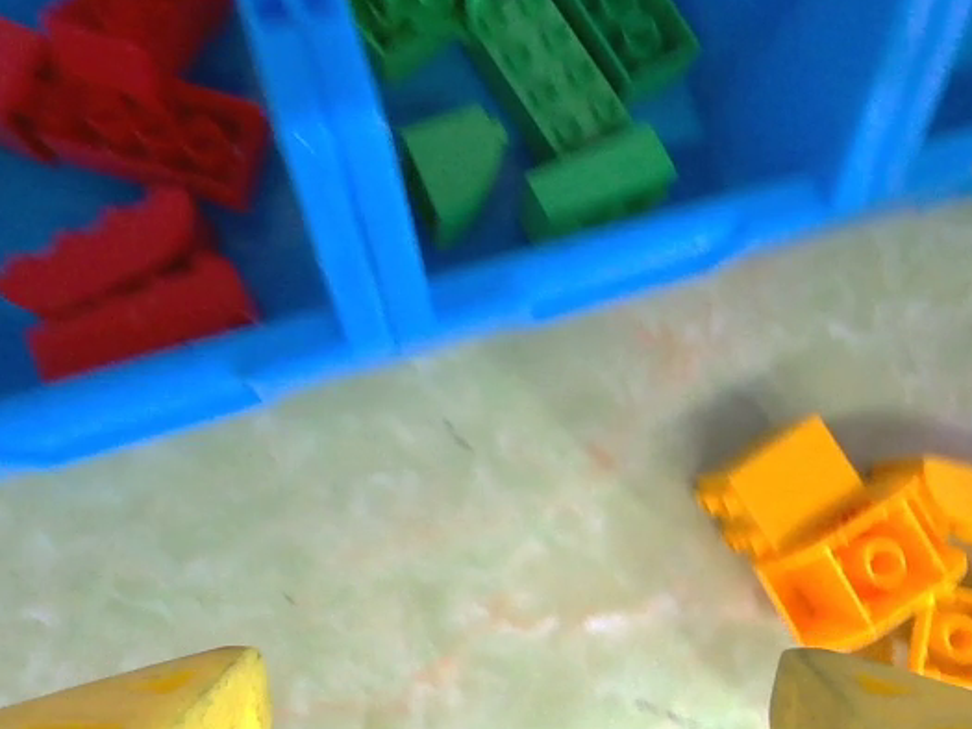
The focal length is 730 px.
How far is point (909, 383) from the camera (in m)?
0.28
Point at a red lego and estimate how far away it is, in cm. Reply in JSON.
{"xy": [130, 28], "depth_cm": 22.7}
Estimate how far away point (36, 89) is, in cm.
22.9
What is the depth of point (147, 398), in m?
0.20
